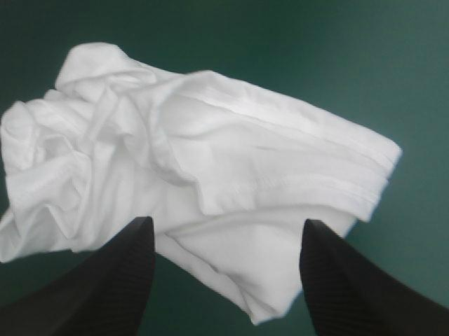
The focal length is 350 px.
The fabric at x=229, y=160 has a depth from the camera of 22.1 cm.
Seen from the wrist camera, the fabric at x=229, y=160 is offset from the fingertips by 0.2 cm to the right.
